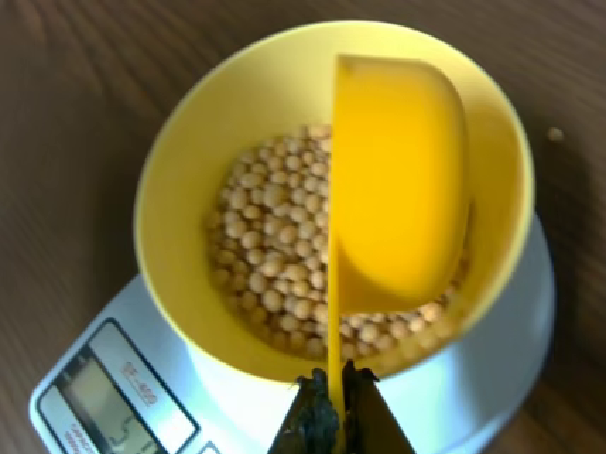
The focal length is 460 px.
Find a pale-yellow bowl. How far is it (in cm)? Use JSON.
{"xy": [263, 94], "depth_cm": 16.8}
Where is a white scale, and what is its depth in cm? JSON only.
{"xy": [156, 430], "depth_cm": 18.9}
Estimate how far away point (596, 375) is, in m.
0.180
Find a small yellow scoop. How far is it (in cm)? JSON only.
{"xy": [399, 139], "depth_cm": 8.7}
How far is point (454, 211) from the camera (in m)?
0.091
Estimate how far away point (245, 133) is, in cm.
17.6
